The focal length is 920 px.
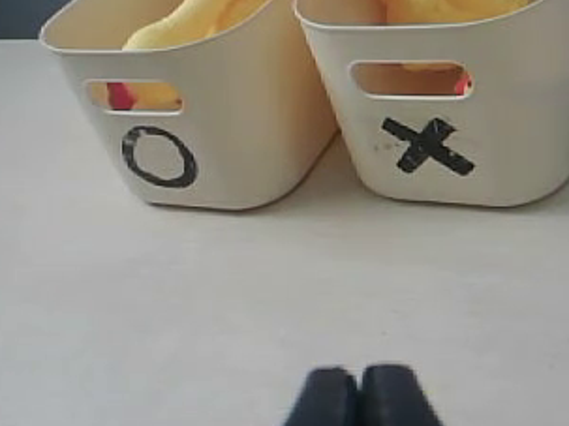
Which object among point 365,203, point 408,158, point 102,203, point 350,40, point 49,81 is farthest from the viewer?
point 49,81

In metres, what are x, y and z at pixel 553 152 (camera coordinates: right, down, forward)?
(0.169, -0.038, 0.572)

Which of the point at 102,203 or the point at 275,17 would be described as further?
the point at 102,203

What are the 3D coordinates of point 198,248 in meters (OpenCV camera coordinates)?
(-0.061, 0.025, 0.664)

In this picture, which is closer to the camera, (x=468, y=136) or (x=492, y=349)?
(x=492, y=349)

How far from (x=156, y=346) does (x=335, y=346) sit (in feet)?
0.392

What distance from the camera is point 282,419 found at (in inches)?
20.16

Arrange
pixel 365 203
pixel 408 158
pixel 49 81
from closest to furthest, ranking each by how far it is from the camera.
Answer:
pixel 408 158, pixel 365 203, pixel 49 81

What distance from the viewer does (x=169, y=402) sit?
0.549 meters

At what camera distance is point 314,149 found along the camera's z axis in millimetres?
681

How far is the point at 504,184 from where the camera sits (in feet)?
1.903

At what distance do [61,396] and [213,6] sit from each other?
28.3cm

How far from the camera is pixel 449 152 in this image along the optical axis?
576 millimetres

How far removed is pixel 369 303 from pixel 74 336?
0.656ft

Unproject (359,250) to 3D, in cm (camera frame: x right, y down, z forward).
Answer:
(5.0, 2.5, 60.9)

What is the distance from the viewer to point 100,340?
0.614m

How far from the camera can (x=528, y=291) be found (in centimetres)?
53.2

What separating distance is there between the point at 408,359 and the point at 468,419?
0.057m

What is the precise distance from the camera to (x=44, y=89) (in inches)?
38.02

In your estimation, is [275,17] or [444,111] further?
[275,17]

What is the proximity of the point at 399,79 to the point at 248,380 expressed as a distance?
20.6 centimetres

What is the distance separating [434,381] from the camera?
501 mm

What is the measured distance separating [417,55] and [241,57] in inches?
5.08
